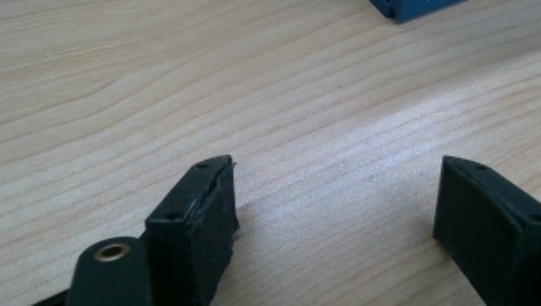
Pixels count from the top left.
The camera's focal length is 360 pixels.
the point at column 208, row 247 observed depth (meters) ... 0.073
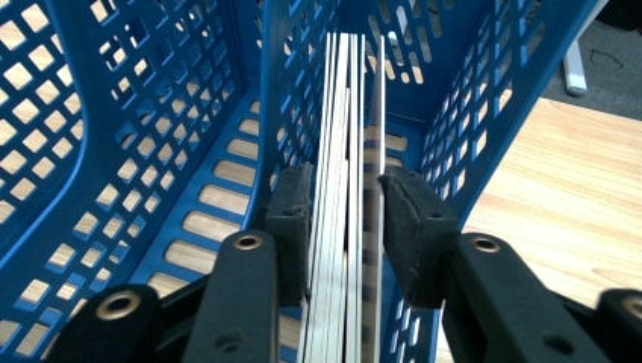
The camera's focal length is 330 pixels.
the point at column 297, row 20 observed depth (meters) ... 0.126
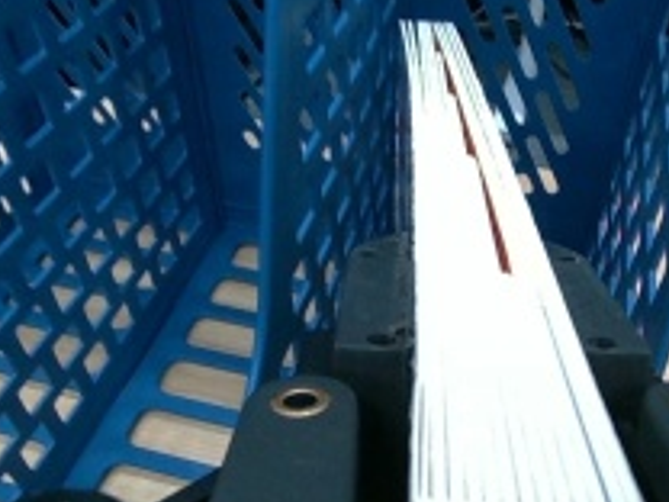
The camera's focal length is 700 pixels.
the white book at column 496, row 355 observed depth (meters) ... 0.073
